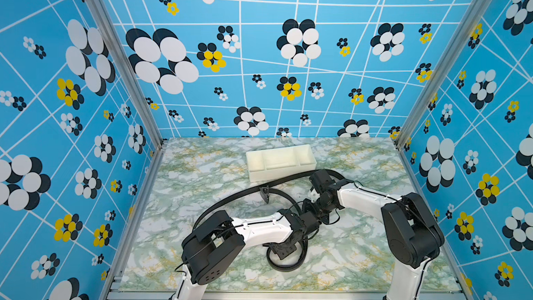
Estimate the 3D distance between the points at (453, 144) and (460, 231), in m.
0.312
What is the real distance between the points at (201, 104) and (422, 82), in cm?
92.1
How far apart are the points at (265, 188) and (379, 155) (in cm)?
57.4
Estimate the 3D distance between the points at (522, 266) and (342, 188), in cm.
52.9
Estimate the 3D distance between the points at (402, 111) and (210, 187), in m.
0.913
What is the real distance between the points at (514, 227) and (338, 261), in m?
0.494
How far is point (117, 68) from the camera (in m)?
0.929
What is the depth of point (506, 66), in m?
0.718
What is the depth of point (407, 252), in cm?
50.7
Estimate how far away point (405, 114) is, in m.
1.148
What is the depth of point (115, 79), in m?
0.929
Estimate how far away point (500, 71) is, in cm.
73.5
